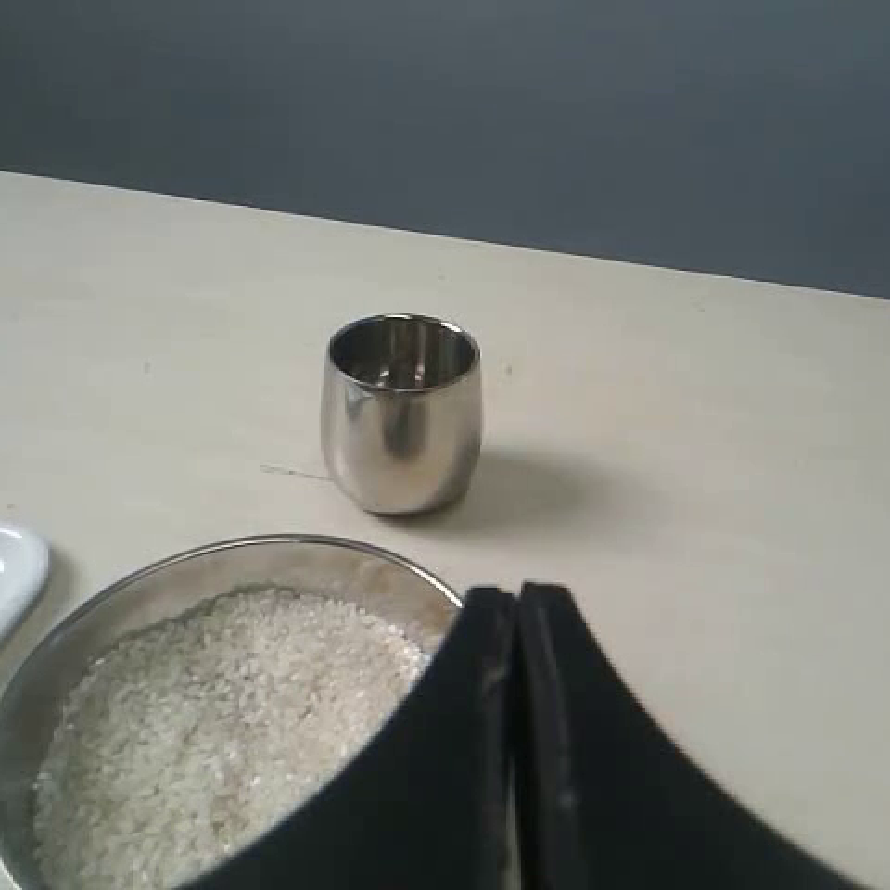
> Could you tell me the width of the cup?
69mm
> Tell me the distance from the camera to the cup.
377mm
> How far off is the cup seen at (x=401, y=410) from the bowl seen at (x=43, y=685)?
163mm
